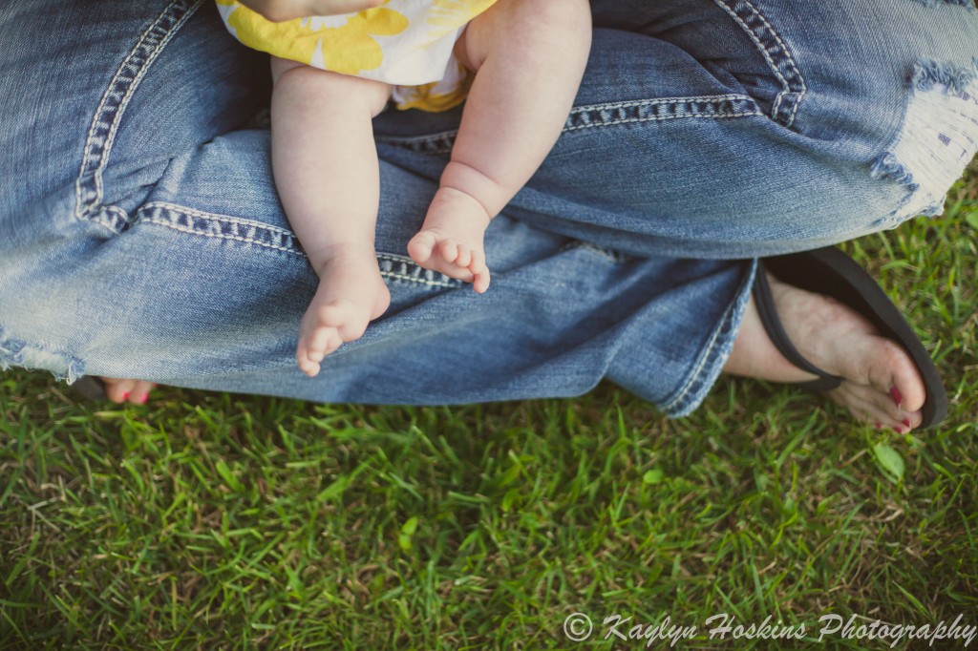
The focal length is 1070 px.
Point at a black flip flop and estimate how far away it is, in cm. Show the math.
Location: (856, 297)
Opposite edges: (764, 258), (946, 393)
Apparent span = sqrt((946 - 764)^2 + (393 - 258)^2) = 227 px
Actual span: about 19.0 cm
Distance = focal length * actual span / apparent span = 1070 * 19.0 / 227 = 89.6 cm
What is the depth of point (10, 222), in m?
0.728
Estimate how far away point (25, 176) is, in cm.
73.3
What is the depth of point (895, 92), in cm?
76.4
